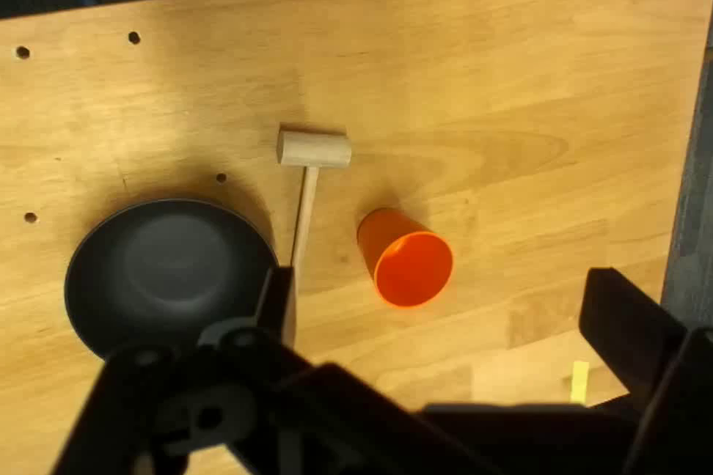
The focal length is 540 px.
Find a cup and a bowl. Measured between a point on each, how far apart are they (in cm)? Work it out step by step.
Cup: pixel (409, 260), depth ≈ 54.8 cm
Bowl: pixel (172, 275), depth ≈ 50.8 cm
Offset across the image ≈ 23.0 cm
Depth offset = 54.8 - 50.8 = 4.0 cm
Distance = √(offset across the image² + depth offset²) = √(23.0² + 4.0²) = 23.3 cm
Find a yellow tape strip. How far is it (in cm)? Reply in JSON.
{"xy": [578, 381], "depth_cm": 74.0}
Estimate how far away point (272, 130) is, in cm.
48.8
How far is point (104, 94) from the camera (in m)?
0.440
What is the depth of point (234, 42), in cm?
45.0
